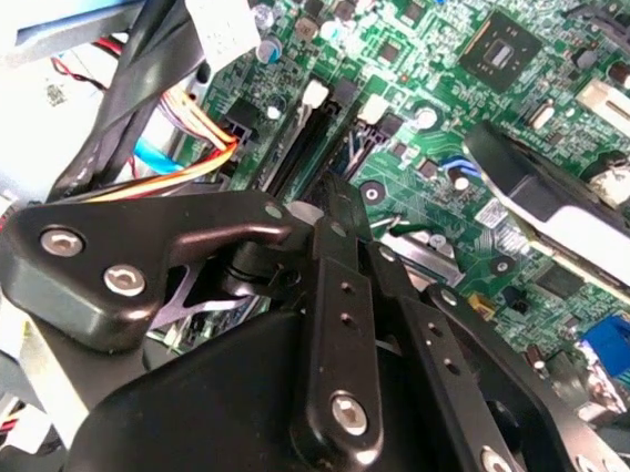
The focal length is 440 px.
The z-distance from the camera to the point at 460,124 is 18 cm.
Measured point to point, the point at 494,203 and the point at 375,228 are 5 cm apart.
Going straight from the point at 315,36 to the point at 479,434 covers 14 cm.
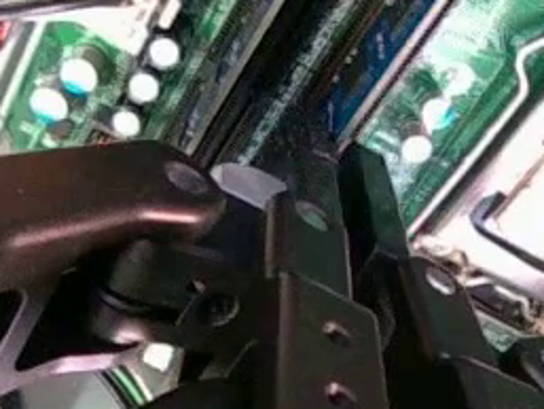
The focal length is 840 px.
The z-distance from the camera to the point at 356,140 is 18 cm.
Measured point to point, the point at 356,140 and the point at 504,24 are 4 cm apart.
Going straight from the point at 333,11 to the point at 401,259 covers 6 cm.
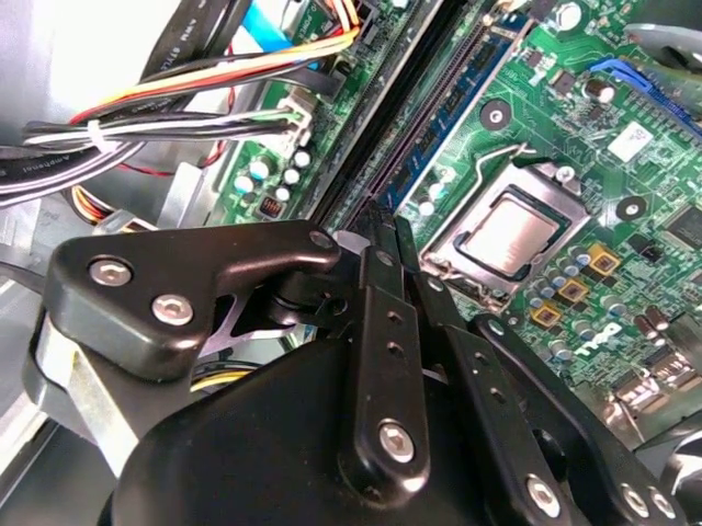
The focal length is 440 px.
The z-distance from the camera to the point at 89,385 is 7 cm.
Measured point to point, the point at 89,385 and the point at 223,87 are 9 cm apart.
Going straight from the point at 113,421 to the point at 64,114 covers 18 cm.
